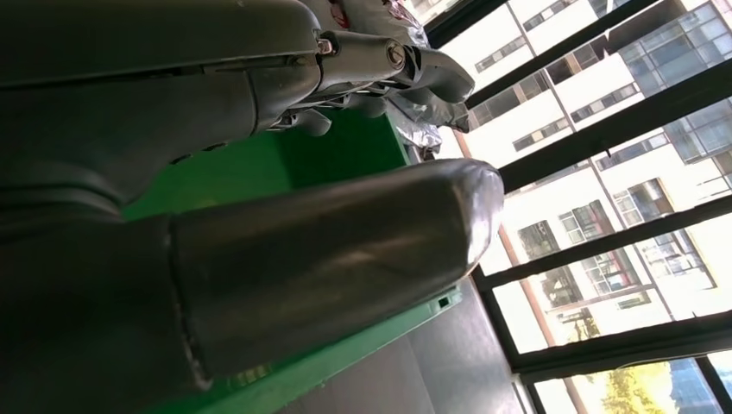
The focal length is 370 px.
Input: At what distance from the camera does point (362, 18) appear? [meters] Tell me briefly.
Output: The camera's distance to point (362, 18) comes out to 0.486m.
